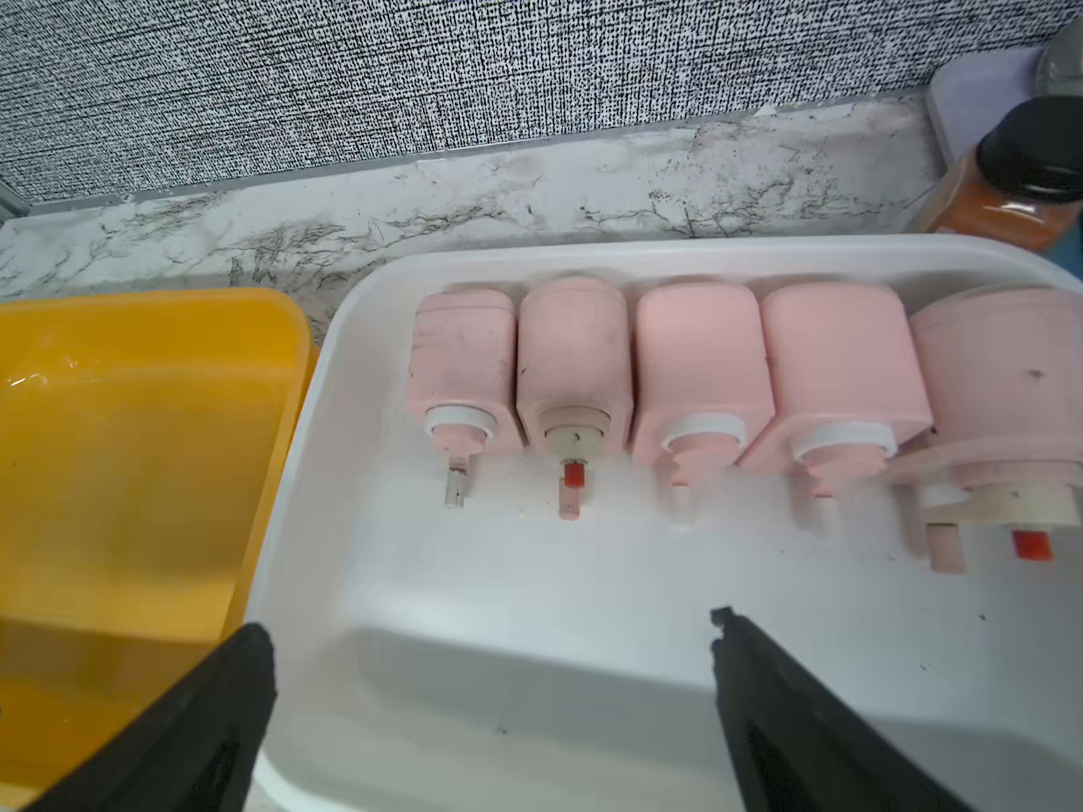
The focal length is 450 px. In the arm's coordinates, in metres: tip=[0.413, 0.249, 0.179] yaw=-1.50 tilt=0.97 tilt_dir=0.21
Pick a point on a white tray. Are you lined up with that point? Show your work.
White tray: at (562, 597)
Spot straight below the gripper: (556, 653)
Gap right in the image ≈ 0.005 m
Gap up in the image ≈ 0.025 m
Image right, in the arm's axes = (cos(yaw), sin(yaw)) = (cos(-1.50), sin(-1.50)) = (0.071, -0.997)
Image up, in the arm's axes = (-sin(yaw), cos(yaw)) = (0.997, 0.071)
Move = gap right × image right + gap up × image up = 0.005 × (0.071, -0.997) + 0.025 × (0.997, 0.071) = (0.025, -0.003) m
Target = tip + move = (0.413, 0.249) + (0.025, -0.003) = (0.438, 0.246) m
Length of the move = √(0.025² + (-0.003)²) = 0.025 m
Lined up (within 0.02 m)? 0.025 ≥ 0.02, so no
